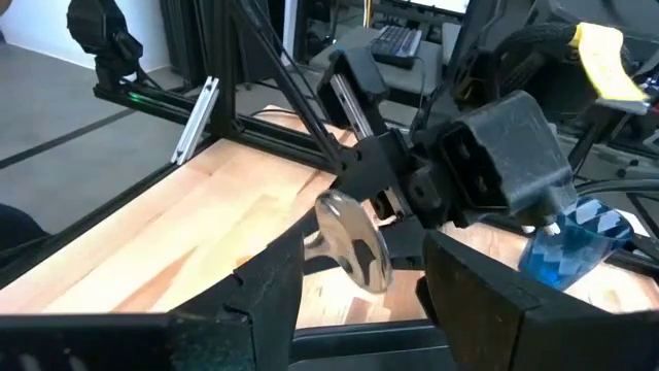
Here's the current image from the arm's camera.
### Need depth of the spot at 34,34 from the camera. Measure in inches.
It's about 107.4 in away.

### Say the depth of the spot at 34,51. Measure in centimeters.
283.0 cm.

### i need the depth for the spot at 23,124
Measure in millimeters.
Its depth is about 1961 mm.

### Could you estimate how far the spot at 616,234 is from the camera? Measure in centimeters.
Somewhere near 38.5 cm.

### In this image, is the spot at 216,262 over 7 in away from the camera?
yes

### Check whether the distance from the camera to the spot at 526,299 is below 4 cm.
no

